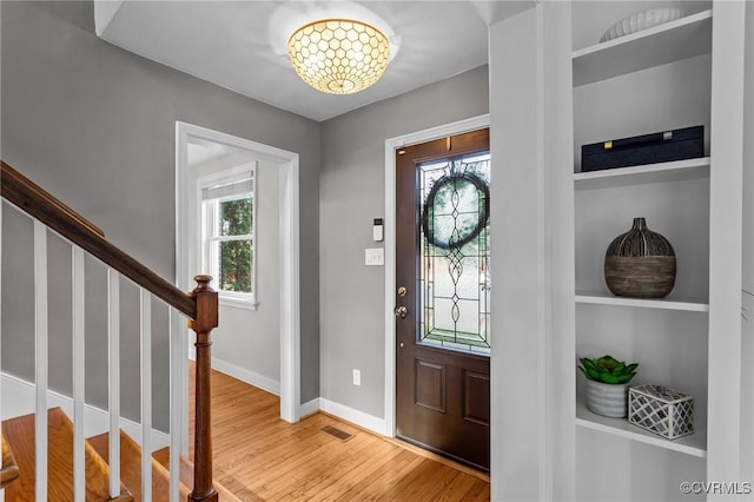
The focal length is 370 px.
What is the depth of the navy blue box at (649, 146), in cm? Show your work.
Edge pixels: (580, 157), (704, 142)
Actual size ≈ 39.9 cm
Size in pixels = √((704 - 580)² + (157 - 142)²) = 125 px
Distance from the camera = focal length × actual size / size in pixels = 370 × 39.9 / 125 = 118.1 cm
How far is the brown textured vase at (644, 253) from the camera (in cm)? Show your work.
Edge pixels: (640, 217), (640, 299)
Actual size ≈ 26.3 cm
Size in pixels = 299 - 217 = 82 px
Distance from the camera = focal length × actual size / size in pixels = 370 × 26.3 / 82 = 118.7 cm
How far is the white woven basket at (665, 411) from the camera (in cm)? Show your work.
Edge pixels: (627, 411), (694, 411)
Actual size ≈ 21.1 cm
Size in pixels = 694 - 627 = 67 px
Distance from the camera = focal length × actual size / size in pixels = 370 × 21.1 / 67 = 116.5 cm
